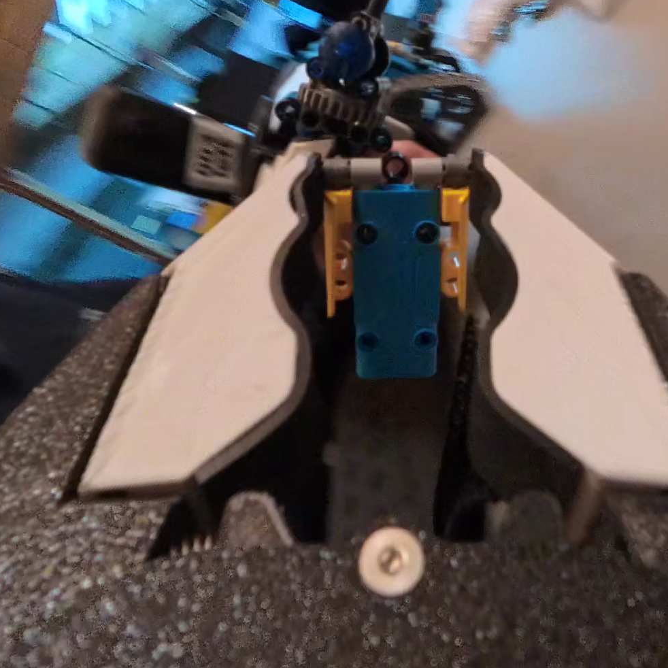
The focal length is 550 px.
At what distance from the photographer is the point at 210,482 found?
0.071 metres

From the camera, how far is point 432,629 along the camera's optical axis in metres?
0.054

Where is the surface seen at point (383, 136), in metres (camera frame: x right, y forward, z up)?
(0.017, 0.169, 0.067)

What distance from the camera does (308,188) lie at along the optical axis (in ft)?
0.385

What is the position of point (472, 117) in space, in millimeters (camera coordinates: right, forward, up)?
(127, 456, 202)

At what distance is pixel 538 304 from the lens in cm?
8.4

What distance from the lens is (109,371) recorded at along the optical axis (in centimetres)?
8.3

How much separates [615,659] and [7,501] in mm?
63

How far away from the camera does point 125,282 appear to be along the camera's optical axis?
0.494 metres

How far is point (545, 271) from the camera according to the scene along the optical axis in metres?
0.089

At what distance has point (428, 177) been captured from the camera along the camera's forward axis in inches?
5.29

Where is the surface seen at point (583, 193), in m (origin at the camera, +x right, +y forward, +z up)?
(0.140, 0.282, 0.081)

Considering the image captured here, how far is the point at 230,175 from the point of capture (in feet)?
1.065
